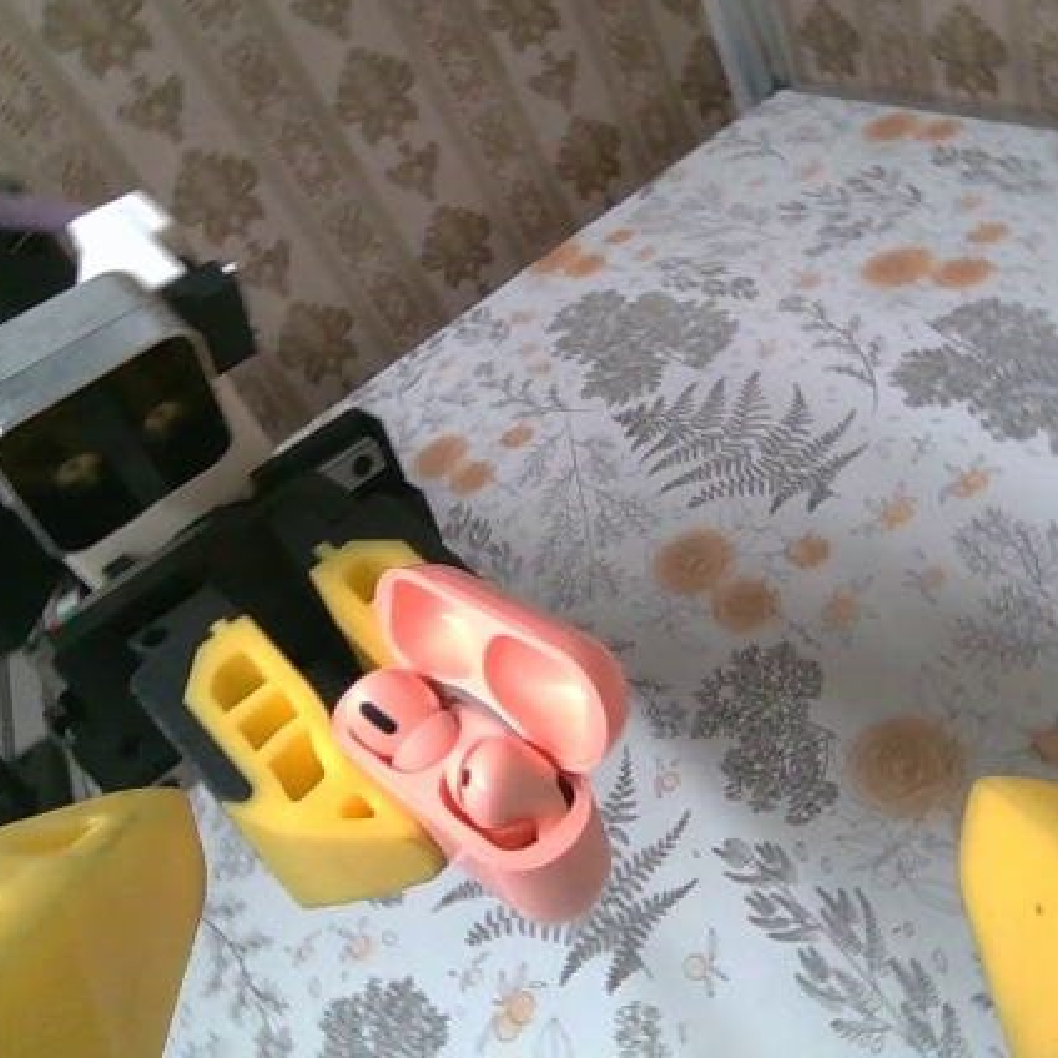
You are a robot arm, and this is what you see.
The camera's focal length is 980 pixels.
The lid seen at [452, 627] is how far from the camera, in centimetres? approx. 17.8 cm
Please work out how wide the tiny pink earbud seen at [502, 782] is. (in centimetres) approx. 1.8 cm
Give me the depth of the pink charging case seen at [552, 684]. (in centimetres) approx. 16.3 cm
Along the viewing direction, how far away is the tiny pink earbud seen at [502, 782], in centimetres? approx. 15.6 cm
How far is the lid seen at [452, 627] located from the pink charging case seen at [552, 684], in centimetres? approx. 2.5 cm
